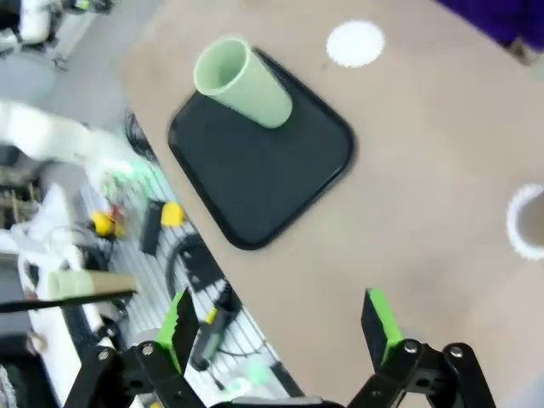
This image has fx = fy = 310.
Which sits closer to the camera, the spot at (373,107) or the spot at (478,359), in this frame? spot at (478,359)
Which sits closer to the camera, the green cup located at (242,81) or the spot at (296,244), in this frame? green cup located at (242,81)
Which sits closer to the camera, the spot at (491,342) or the spot at (103,159), in this frame? spot at (491,342)
